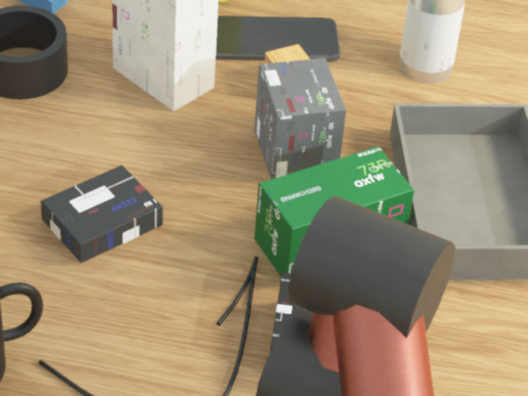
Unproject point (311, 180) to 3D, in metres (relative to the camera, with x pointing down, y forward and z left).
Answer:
(-0.016, 1.382, -0.043)

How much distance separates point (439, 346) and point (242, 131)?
329 millimetres

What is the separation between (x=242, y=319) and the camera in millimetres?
1352

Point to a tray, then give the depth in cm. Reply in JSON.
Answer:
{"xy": [469, 181], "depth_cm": 149.7}

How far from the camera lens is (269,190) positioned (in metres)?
1.37

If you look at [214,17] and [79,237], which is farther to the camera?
[214,17]

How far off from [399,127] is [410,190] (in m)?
0.13

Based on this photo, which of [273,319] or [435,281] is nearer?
[435,281]

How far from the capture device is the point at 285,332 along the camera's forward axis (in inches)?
42.29

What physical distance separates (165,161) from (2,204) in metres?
0.17

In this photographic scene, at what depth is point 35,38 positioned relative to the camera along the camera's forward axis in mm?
1604

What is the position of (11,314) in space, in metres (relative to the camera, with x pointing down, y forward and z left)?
(0.103, 1.341, 0.223)

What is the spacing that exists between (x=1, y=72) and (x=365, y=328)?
25.30 inches

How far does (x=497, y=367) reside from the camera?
1.33 m

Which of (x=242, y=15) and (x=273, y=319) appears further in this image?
(x=242, y=15)

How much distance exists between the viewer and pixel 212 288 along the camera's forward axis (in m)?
1.38

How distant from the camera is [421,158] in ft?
4.98

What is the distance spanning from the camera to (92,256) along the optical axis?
1394 mm
